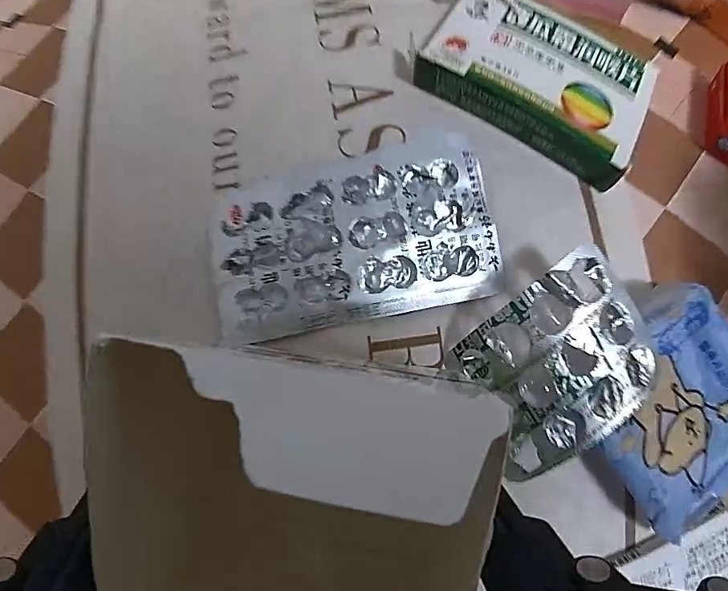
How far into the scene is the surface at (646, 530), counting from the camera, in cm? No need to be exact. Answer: Roughly 17cm.
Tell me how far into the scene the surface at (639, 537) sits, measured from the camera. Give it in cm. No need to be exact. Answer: Roughly 17cm.
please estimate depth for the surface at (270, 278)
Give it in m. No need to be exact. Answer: Roughly 0.21m.
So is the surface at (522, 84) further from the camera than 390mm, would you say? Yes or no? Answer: No.
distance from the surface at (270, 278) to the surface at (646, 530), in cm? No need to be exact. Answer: Roughly 20cm.
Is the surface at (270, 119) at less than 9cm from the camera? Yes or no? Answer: No.
